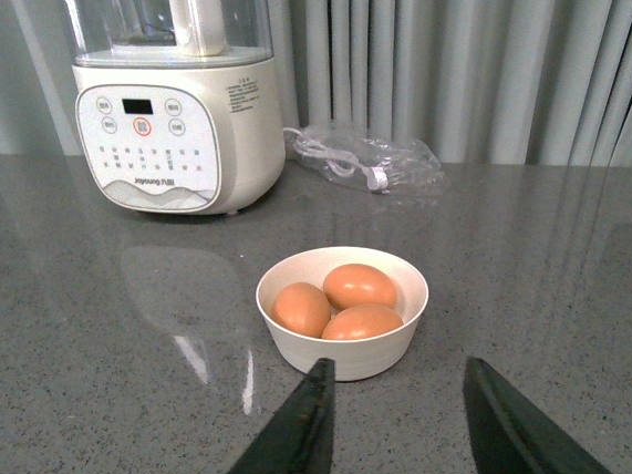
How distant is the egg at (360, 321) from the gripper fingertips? approx 18.2 cm
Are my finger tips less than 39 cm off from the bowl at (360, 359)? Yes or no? Yes.
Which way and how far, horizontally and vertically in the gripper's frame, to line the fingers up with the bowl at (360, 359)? Left 0.5 cm and down 11.5 cm.
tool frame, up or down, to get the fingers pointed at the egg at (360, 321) Down.
